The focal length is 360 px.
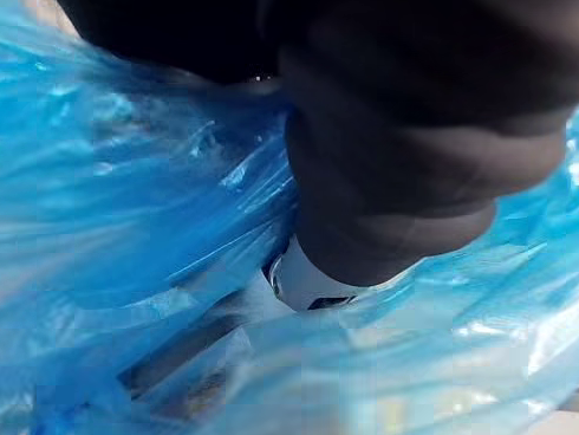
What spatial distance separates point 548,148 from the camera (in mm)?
70

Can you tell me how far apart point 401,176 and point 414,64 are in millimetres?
21

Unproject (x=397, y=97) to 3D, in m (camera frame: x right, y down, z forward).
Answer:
(0.019, -0.021, 0.063)

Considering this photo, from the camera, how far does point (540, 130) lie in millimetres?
67

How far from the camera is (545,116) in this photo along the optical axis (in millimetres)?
64

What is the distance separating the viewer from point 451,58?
56 millimetres

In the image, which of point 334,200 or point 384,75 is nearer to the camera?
point 384,75

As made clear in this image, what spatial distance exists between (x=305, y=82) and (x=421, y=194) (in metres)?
0.032

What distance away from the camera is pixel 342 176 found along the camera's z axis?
81 millimetres

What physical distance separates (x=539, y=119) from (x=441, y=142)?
1.9 centimetres

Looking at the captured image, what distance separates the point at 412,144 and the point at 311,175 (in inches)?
1.08

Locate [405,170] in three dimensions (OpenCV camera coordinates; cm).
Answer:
(2.3, -0.9, 7.0)

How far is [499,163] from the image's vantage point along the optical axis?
6.9 centimetres

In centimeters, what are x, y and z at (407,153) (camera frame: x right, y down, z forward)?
(2.2, -1.2, 6.7)

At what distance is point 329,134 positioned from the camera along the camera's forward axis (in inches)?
2.98

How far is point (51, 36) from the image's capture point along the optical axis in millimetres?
114

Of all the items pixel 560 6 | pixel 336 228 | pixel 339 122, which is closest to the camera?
pixel 560 6

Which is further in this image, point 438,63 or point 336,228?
point 336,228

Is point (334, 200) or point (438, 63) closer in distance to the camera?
point (438, 63)

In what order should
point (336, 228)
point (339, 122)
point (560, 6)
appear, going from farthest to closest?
point (336, 228) → point (339, 122) → point (560, 6)

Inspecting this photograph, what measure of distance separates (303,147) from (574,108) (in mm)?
53

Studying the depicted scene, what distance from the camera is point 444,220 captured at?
8.2 cm
